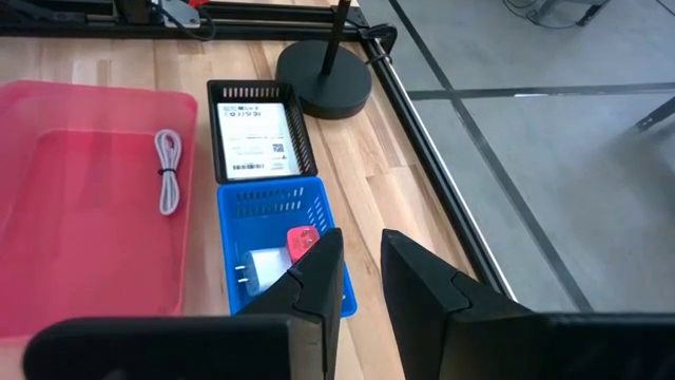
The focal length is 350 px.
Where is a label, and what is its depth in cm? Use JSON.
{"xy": [254, 122], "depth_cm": 42.8}
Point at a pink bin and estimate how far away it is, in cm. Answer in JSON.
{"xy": [92, 247], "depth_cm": 34.3}
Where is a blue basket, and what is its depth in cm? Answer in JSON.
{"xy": [266, 207], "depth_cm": 39.6}
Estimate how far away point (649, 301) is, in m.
1.503
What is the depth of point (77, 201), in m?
0.363
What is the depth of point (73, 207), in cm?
35.8
